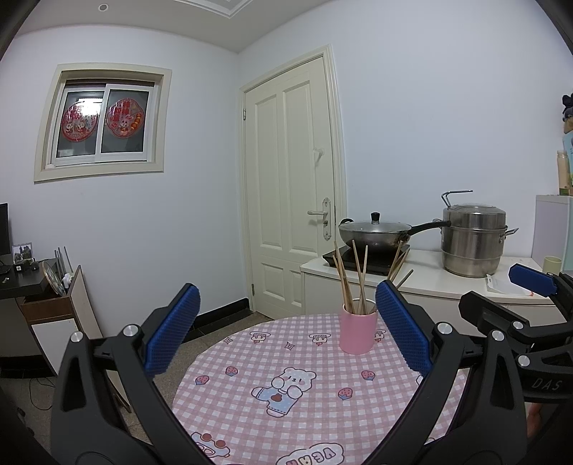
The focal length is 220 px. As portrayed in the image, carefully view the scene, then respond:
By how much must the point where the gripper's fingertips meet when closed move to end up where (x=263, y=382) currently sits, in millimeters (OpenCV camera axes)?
(-47, 275, 209)

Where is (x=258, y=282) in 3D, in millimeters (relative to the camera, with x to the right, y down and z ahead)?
(-252, 534, 1853)

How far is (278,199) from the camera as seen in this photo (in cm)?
160.2

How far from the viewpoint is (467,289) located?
0.476 metres

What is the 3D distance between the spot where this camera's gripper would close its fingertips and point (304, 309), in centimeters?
81.0

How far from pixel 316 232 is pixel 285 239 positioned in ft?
0.923

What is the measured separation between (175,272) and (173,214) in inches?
17.22

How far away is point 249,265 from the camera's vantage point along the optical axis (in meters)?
1.912

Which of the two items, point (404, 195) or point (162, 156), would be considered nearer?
point (404, 195)

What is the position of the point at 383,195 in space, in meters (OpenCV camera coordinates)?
(0.498, -0.132, 1.083)

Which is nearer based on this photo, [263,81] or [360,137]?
[360,137]

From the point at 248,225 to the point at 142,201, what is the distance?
898 millimetres

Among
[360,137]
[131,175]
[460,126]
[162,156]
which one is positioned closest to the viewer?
[460,126]

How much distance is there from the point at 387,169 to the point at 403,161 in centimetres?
9.9

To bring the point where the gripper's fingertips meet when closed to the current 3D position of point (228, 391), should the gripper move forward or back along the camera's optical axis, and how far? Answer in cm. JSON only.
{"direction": "forward", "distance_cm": 17.8}

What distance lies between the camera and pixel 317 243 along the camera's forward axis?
1.407 metres

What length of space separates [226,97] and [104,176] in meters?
1.235

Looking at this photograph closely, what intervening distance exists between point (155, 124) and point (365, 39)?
5.163 ft

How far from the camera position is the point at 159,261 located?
139.4cm

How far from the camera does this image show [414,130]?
3.003 feet

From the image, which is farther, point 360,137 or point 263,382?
point 360,137

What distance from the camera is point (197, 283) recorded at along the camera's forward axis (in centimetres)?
163.0

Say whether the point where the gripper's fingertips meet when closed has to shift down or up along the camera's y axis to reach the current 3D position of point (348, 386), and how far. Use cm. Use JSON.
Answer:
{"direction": "down", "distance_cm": 27.2}

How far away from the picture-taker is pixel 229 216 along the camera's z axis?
72.26 inches

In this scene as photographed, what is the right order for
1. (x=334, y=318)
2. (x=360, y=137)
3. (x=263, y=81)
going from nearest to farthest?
(x=334, y=318) → (x=360, y=137) → (x=263, y=81)

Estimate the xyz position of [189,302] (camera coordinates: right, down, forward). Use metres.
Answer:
(-0.050, 0.042, 0.100)

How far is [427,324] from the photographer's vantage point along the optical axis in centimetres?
7.1
